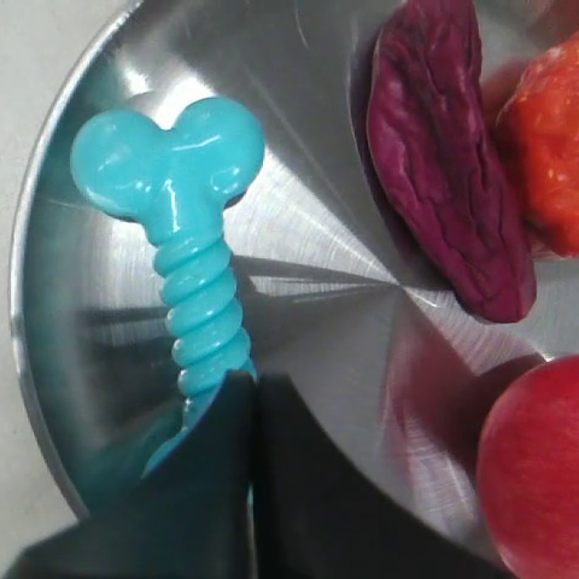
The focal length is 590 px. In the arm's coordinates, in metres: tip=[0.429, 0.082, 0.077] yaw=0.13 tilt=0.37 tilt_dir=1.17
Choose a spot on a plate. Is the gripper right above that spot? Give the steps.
Plate: at (397, 373)
Going straight down, the gripper lands at: (207, 368)
Gap right in the picture ≈ 0.074 m
Gap up in the picture ≈ -0.010 m
Picture right, in the arm's axes = (cos(yaw), sin(yaw)) = (cos(0.13), sin(0.13)) = (0.992, 0.130)
Picture up, in the arm's axes = (-sin(yaw), cos(yaw)) = (-0.130, 0.992)
Move = gap right · picture right + gap up · picture up = 0.074 · (0.992, 0.130) + (-0.010) · (-0.130, 0.992) = (0.075, 0.000) m
Goal = tip + move = (0.429, 0.082) + (0.075, 0.000) = (0.504, 0.082) m
Distance to move = √(0.075² + 0.000²) = 0.075 m
Lined up (within 0.02 m)? 0.075 ≥ 0.02, so no
